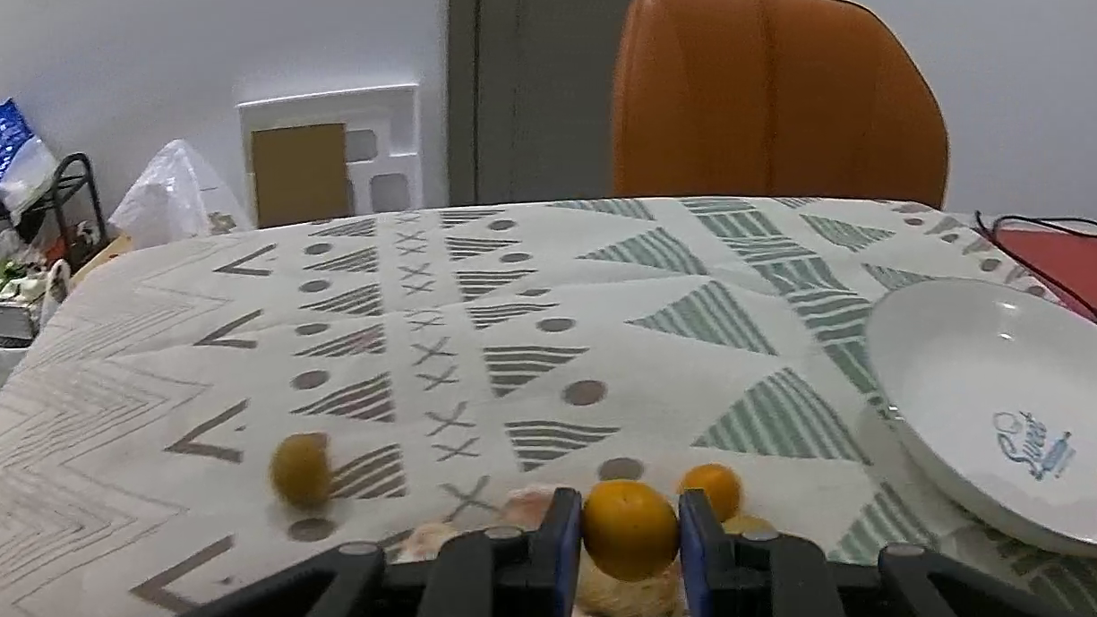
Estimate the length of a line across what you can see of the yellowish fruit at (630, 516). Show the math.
True size ~ 2.2 cm
Endpoints: (630, 480), (630, 580)
Size in the image = 580 - 480 = 100 px
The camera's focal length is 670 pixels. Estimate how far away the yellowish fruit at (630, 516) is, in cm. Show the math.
Distance = focal length * true size / size in the image = 670 * 2.2 / 100 = 14.7 cm
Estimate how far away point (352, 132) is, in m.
1.452
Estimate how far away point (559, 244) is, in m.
0.424
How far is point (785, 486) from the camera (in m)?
0.266
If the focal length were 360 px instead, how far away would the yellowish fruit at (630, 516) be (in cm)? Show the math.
Distance = focal length * true size / size in the image = 360 * 2.2 / 100 = 7.9 cm
